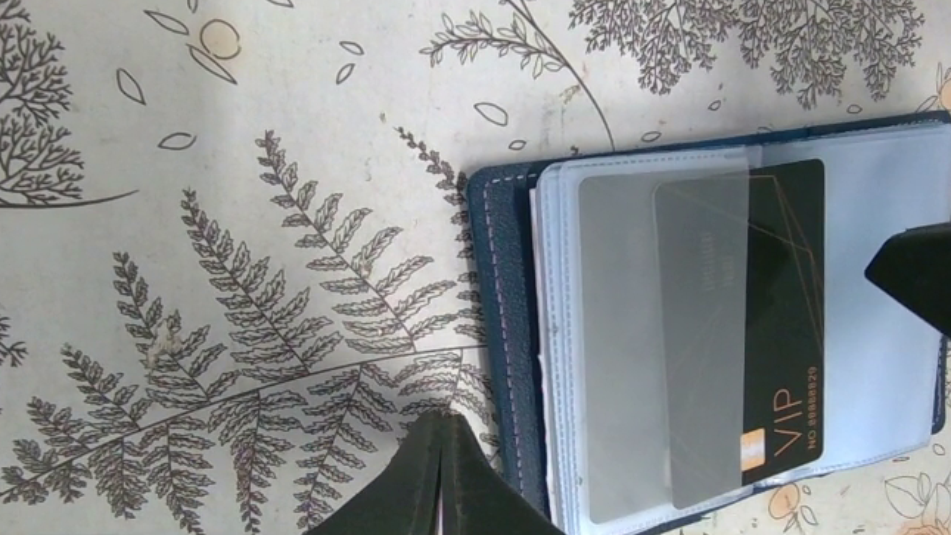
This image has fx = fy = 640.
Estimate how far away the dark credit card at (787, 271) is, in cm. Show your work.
Actual size ≈ 8.4 cm
Opposite edges: (782, 471), (790, 163)
Size in the image = √((790 − 782)² + (471 − 163)²) = 308 px
Depth = focal length × actual size / size in the image = 640 × 8.4 / 308 = 17.5 cm
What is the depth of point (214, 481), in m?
0.136
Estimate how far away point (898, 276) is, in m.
0.146
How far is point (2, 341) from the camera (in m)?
0.118
